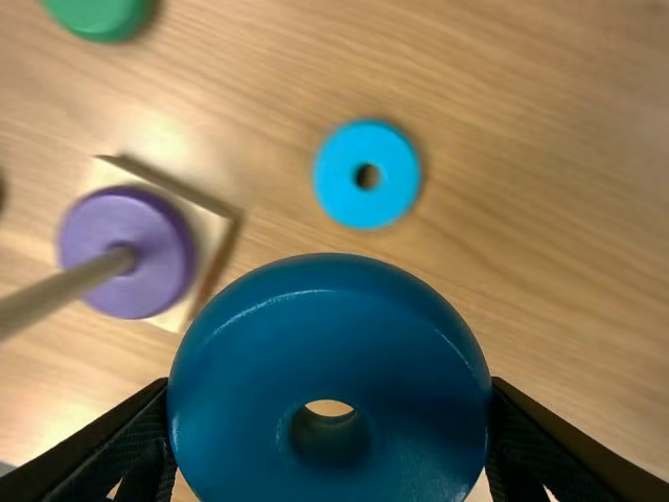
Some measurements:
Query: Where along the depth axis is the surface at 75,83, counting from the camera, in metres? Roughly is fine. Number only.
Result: 0.24
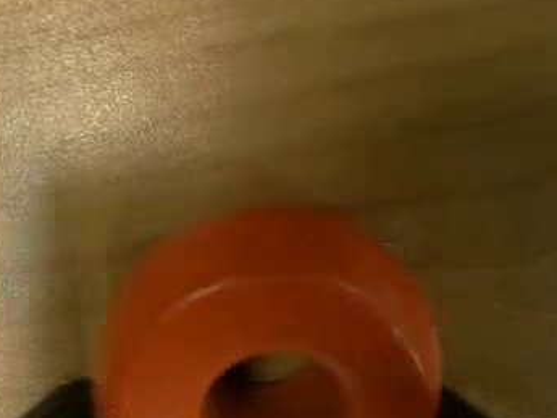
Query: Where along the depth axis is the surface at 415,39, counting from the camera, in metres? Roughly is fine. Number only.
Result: 0.08
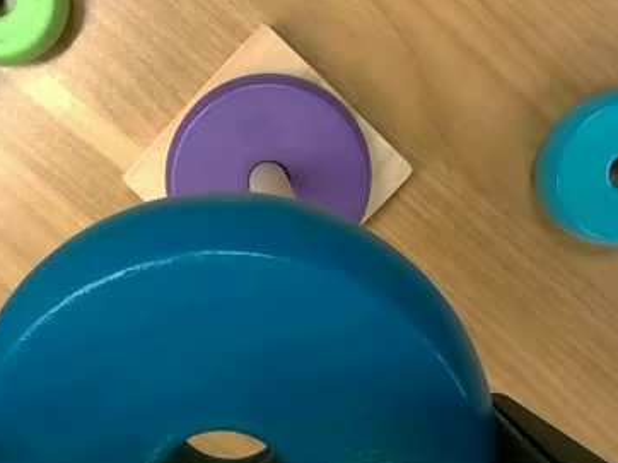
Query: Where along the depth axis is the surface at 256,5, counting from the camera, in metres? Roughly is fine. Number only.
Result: 0.27
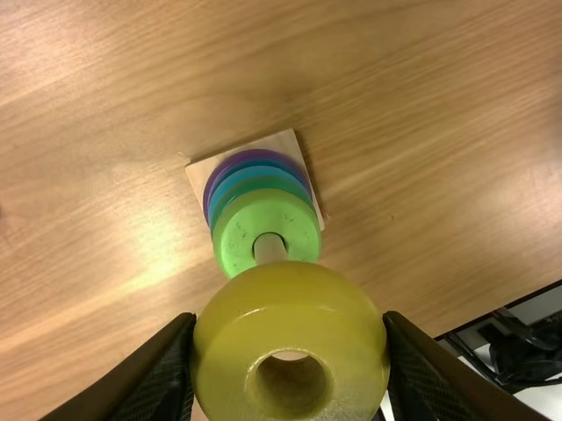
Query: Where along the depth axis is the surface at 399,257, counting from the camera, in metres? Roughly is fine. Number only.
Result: 0.31
